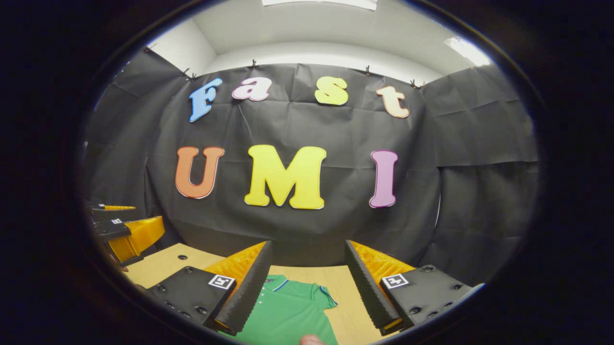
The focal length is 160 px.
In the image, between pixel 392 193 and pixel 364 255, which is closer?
pixel 364 255

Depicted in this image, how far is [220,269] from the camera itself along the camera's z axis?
7.2 cm

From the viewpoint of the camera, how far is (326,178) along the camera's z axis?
25.91 inches

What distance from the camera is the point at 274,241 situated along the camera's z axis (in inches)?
24.10

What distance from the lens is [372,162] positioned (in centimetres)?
68.3

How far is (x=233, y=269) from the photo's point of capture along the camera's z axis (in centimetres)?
7.6

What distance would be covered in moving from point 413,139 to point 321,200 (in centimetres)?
66.8

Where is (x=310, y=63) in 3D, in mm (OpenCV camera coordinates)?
(16, -924, 817)

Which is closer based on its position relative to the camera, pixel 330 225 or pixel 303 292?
pixel 303 292

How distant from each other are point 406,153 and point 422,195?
284 mm

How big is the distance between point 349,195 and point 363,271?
591 millimetres

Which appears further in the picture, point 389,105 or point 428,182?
point 389,105

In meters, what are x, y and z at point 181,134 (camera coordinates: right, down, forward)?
(-0.668, -0.251, 0.576)

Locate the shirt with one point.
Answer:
(287, 311)

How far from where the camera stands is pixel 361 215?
0.643 m

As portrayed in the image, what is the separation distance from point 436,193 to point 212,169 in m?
1.225

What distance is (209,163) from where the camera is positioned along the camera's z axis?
2.066 ft

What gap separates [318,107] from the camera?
73.0 centimetres
